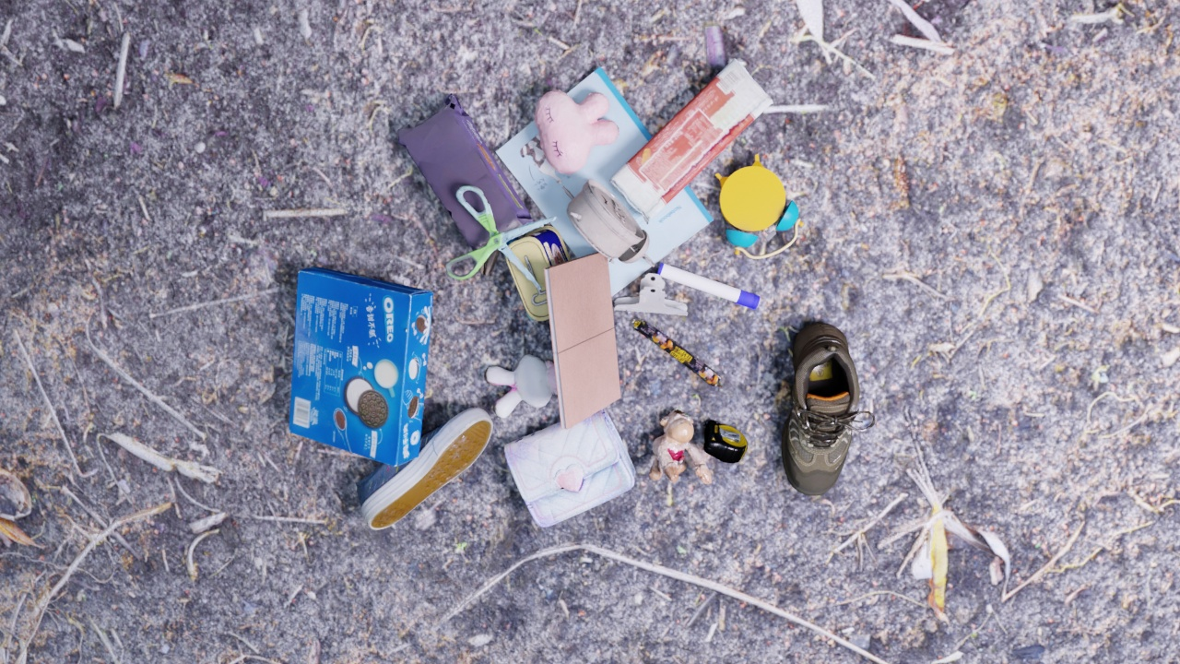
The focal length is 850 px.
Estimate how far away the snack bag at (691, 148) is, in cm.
110.1
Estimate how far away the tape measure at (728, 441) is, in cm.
116.4
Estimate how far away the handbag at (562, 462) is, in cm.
118.6
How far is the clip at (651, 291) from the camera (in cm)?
114.4
